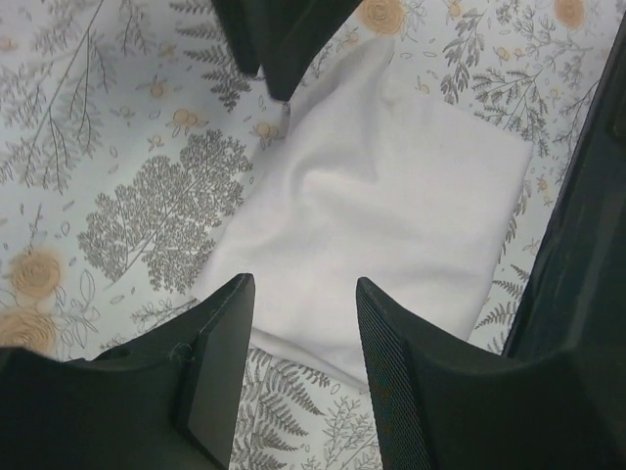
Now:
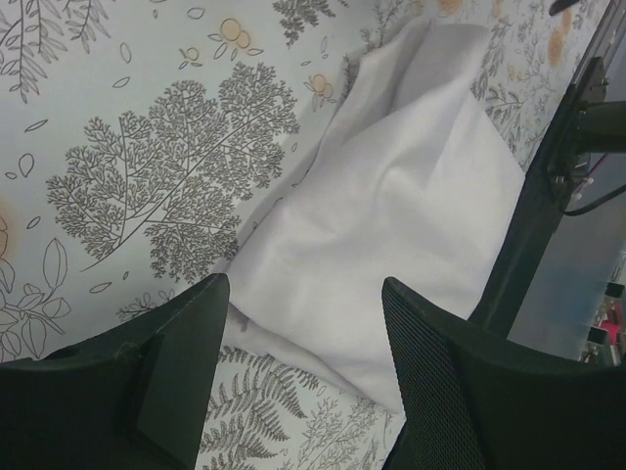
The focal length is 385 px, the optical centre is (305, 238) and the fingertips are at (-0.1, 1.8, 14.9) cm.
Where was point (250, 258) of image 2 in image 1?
[210, 265]
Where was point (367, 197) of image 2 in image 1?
[286, 198]
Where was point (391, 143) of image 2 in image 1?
[295, 152]
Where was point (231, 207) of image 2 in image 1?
[205, 233]
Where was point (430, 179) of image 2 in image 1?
[378, 172]
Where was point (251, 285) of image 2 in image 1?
[207, 287]
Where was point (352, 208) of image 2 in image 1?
[278, 210]
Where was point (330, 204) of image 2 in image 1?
[260, 211]
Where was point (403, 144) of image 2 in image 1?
[305, 149]
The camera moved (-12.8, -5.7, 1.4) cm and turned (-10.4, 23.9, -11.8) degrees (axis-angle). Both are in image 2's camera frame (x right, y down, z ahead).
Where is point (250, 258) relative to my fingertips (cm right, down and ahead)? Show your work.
Match in image 1: (210, 265)
Lens distortion: small
Without the rotation = (210, 265) rotated by (10.4, -23.9, 11.8) degrees = (9, 148)
Shift in x = 9 − 250 = -241 px
Pixels from centre = 9 − 305 = -296 px
Depth = (focal length × move right − pixels from centre × move ahead) ÷ shift = (385 × (-12.8) − (-296) × 1.4) ÷ (-241) = (-4928 − (-414.4)) ÷ (-241) = -4513.6 ÷ (-241) = 18.7 cm
Right of the camera = (x − centre x) × depth ÷ focal length = (250 − 305) × 18.7 ÷ 385 = -2.7 cm
Down from the camera = (y − centre y) × depth ÷ focal length = (258 − 238) × 18.7 ÷ 385 = 1.0 cm
Offset = (right, down, depth) − fingertips = (-2.7, 1.0, 18.7) − (-0.1, 1.8, 14.9) = (-2.6, -0.8, 3.8) cm
Between the fingers? no
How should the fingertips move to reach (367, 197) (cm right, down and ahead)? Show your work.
Match in image 1: (286, 198)
Lens distortion: small
Without the rotation = (286, 198) rotated by (10.4, -23.9, 11.8) degrees = (126, 94)
Shift in x = 126 − 367 = -241 px
Pixels from centre = 126 − 305 = -179 px
Depth = (focal length × move right − pixels from centre × move ahead) ÷ shift = (385 × (-12.8) − (-179) × 1.4) ÷ (-241) = (-4928 − (-250.6)) ÷ (-241) = -4677.4 ÷ (-241) = 19.4 cm
Right of the camera = (x − centre x) × depth ÷ focal length = (367 − 305) × 19.4 ÷ 385 = 3.1 cm
Down from the camera = (y − centre y) × depth ÷ focal length = (197 − 238) × 19.4 ÷ 385 = -2.1 cm
Offset = (right, down, depth) − fingertips = (3.1, -2.1, 19.4) − (-0.1, 1.8, 14.9) = (3.2, -3.9, 4.5) cm
Between the fingers? no
